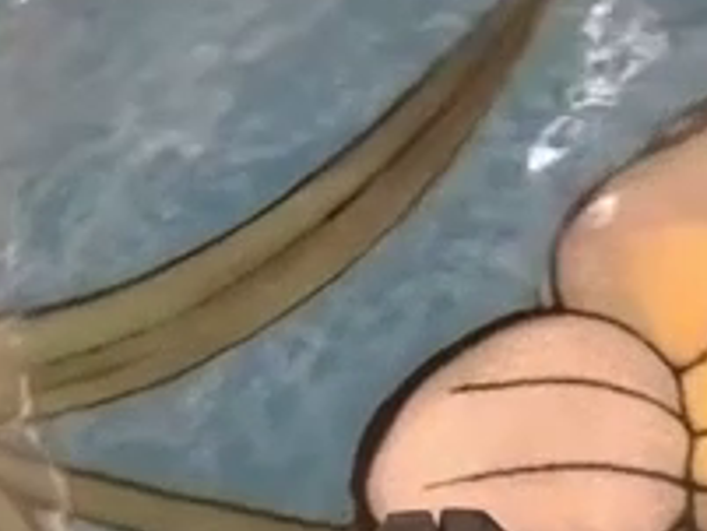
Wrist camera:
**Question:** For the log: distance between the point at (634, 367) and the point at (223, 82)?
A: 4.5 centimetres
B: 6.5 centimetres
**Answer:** B

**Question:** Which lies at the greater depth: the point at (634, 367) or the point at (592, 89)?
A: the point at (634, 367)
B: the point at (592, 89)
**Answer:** B

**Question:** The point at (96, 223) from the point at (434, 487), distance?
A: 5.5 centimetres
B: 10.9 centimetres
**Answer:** A

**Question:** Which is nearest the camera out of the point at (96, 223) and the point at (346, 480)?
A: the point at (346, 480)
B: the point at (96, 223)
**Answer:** A

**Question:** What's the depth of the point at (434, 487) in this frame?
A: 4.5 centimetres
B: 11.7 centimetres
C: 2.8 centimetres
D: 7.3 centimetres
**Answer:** B

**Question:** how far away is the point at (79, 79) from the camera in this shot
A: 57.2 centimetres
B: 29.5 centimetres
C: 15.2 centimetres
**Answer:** C

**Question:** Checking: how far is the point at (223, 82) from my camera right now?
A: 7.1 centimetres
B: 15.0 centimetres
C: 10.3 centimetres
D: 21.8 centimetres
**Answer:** B

